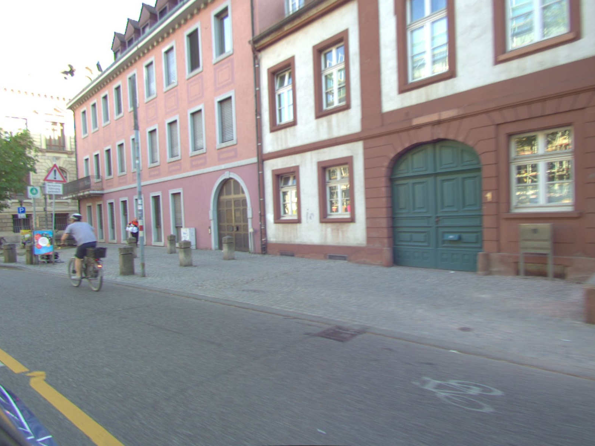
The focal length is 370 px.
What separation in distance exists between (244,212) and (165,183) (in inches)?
266

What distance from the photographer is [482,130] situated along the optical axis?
826cm

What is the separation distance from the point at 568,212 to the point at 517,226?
95 centimetres

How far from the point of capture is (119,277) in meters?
10.7

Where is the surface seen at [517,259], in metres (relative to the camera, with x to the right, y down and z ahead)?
(4.69, 0.75, 7.79)

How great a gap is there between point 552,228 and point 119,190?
24.4 meters

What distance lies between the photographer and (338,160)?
11.4m

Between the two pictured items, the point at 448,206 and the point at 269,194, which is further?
the point at 269,194

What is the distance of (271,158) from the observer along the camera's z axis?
45.2 feet

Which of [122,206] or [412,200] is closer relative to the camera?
[412,200]

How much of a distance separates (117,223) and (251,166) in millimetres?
14924

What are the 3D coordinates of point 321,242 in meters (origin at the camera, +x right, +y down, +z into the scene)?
(0.80, 0.62, 12.16)

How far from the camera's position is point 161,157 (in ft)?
66.7

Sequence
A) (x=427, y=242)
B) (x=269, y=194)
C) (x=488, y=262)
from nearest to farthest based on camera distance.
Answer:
(x=488, y=262) → (x=427, y=242) → (x=269, y=194)

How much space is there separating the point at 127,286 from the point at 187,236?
8596mm

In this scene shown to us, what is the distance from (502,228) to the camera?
315 inches

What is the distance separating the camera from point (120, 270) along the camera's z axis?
12335mm

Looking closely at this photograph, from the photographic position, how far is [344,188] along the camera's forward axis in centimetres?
1166

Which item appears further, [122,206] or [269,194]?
[122,206]

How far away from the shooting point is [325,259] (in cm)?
1200

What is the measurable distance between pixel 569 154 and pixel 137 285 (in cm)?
1009

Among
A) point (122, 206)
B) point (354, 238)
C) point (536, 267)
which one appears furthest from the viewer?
point (122, 206)

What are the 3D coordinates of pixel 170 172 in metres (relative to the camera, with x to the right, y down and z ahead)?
(-6.67, -2.57, 19.66)
